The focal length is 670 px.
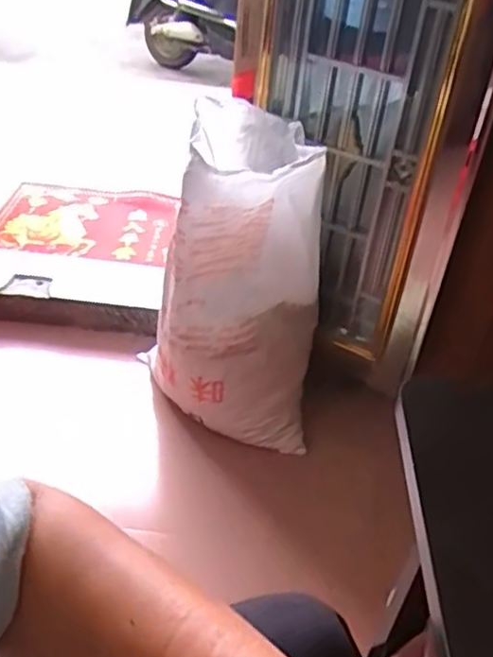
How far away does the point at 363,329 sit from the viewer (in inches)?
58.33

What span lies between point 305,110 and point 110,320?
0.71 m

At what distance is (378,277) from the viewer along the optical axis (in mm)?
1388

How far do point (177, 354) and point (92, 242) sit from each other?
2.842ft

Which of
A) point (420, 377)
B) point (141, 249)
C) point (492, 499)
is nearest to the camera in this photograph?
point (420, 377)

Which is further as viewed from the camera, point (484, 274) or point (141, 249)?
point (141, 249)

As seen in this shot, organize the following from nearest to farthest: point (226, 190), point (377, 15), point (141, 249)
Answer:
point (226, 190) → point (377, 15) → point (141, 249)

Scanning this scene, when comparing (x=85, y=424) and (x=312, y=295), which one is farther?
(x=85, y=424)

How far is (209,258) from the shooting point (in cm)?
119.3

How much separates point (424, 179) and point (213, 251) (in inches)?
16.60

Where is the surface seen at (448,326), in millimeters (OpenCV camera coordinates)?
(436, -4, 1438)

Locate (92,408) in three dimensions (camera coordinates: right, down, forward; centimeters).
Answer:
(-41.2, 21.6, 178.4)

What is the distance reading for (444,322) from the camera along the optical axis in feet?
4.69

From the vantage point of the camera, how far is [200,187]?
1.06 m

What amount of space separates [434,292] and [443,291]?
0.065ft

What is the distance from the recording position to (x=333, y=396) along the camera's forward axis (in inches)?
65.04

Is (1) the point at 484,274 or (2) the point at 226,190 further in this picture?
(1) the point at 484,274

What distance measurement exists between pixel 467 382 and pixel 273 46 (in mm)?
847

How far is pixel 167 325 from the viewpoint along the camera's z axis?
4.284 ft

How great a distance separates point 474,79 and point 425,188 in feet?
0.67

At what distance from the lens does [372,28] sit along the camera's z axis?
1257mm

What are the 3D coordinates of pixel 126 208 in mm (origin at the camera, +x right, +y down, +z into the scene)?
(-398, -397, 2251)

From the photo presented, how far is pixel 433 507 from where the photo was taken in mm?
1673
